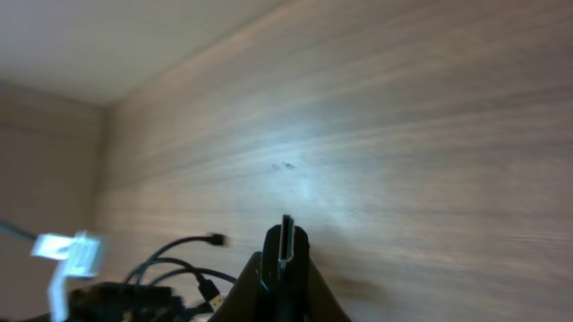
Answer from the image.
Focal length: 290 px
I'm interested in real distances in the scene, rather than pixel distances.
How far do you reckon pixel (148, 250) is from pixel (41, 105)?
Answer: About 540 mm.
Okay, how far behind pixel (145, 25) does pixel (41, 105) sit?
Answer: About 272 mm.
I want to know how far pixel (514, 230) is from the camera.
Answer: About 253 mm.
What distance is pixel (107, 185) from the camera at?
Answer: About 836 mm.
